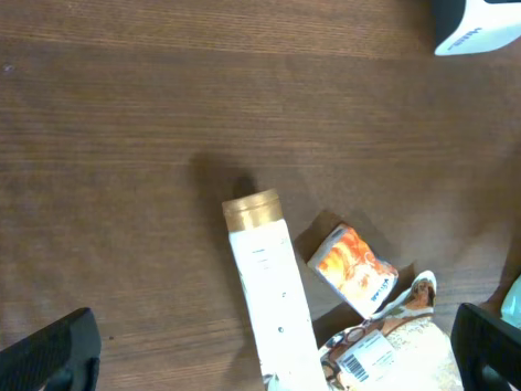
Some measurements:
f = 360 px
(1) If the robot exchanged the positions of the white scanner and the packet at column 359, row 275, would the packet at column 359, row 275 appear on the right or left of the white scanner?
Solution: right
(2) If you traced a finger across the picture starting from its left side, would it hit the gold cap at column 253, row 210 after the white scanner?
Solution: no
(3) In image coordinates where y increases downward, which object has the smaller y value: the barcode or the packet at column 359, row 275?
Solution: the packet
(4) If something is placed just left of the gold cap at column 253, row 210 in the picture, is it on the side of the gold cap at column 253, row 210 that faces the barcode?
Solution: no
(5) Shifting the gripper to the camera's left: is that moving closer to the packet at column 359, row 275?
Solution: no
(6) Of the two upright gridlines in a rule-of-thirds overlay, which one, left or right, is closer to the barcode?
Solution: right
